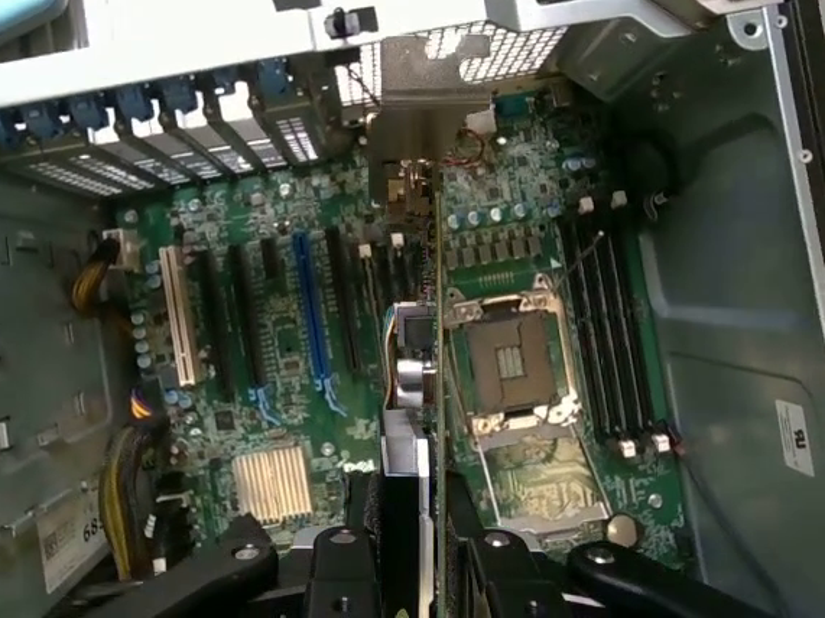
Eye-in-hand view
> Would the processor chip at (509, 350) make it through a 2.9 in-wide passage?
yes
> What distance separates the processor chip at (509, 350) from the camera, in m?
About 0.35 m.
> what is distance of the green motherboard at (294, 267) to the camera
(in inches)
It's about 14 in away.
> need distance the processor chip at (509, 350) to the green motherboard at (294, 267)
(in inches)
Just about 6 in.
